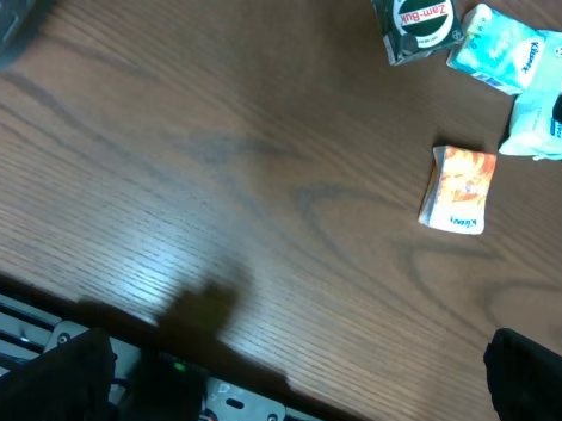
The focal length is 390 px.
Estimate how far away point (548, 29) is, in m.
0.377
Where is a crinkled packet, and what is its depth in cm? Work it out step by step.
Pixel: (464, 168)
Endpoints: (449, 230), (466, 149)
Size in the image = √((466 - 449)² + (230 - 149)²) = 83 px
Real size ≈ 7.2 cm
Distance = focal length · real size / size in the image = 390 · 7.2 / 83 = 33.8 cm
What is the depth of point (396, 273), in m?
0.369
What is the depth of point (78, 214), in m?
0.318
